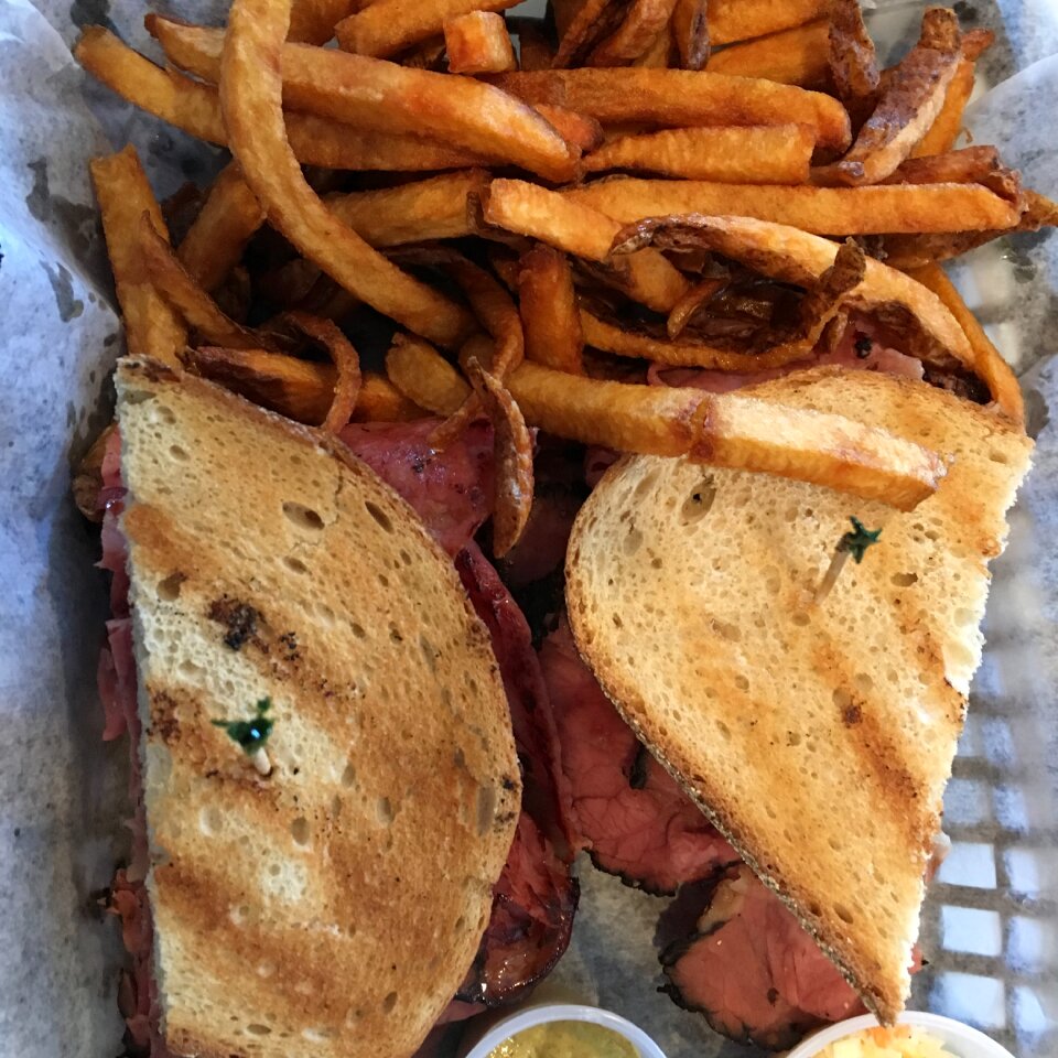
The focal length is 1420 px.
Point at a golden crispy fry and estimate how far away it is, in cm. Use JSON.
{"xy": [808, 205], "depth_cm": 26.7}
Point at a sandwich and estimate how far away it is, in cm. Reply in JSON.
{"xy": [803, 665], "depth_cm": 26.8}
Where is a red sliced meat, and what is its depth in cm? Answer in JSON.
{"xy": [539, 824], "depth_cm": 29.4}
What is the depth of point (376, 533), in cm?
25.7
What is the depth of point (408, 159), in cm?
26.3
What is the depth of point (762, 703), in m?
0.27
